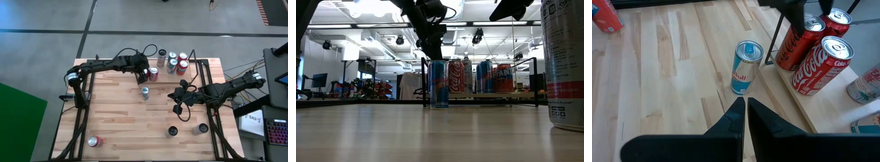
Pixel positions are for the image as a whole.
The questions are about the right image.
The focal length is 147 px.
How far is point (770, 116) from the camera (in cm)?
7.4
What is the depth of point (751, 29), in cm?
50.9
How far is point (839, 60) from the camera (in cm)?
23.2
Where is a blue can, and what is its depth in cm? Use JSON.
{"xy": [746, 67], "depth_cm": 27.3}
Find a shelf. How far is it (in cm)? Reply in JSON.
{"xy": [817, 110], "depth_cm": 31.3}
